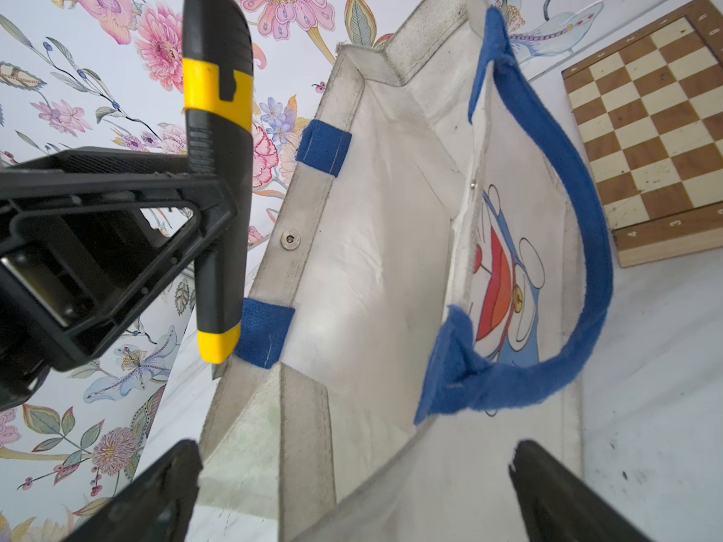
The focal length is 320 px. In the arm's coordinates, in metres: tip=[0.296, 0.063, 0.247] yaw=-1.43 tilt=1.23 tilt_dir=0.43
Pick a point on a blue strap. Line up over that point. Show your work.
Blue strap: at (324, 141)
Going straight down, the gripper lands at: (553, 516)
Error right in the image ≈ -0.042 m
Error up in the image ≈ 0.218 m
Image right, in the arm's axes = (cos(yaw), sin(yaw)) = (cos(-1.43), sin(-1.43)) = (0.140, -0.990)
Image up, in the arm's axes = (-sin(yaw), cos(yaw)) = (0.990, 0.140)
Move = error right · image right + error up · image up = -0.042 · (0.140, -0.990) + 0.218 · (0.990, 0.140) = (0.210, 0.072) m
Target = tip + move = (0.296, 0.063) + (0.210, 0.072) = (0.506, 0.135) m
Distance to move = √(0.210² + 0.072²) = 0.222 m
Lined up before moving (within 0.02 m)? 0.222 ≥ 0.02, so no
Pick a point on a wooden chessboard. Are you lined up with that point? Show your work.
Wooden chessboard: at (707, 149)
Going straight down, the gripper lands at: (553, 516)
Error right in the image ≈ 0.192 m
Error up in the image ≈ 0.212 m
Image right, in the arm's axes = (cos(yaw), sin(yaw)) = (cos(-1.43), sin(-1.43)) = (0.140, -0.990)
Image up, in the arm's axes = (-sin(yaw), cos(yaw)) = (0.990, 0.140)
Move = error right · image right + error up · image up = 0.192 · (0.140, -0.990) + 0.212 · (0.990, 0.140) = (0.237, -0.160) m
Target = tip + move = (0.296, 0.063) + (0.237, -0.160) = (0.533, -0.097) m
Distance to move = √(0.237² + (-0.160)²) = 0.286 m
Lined up (within 0.02 m)? 0.286 ≥ 0.02, so no
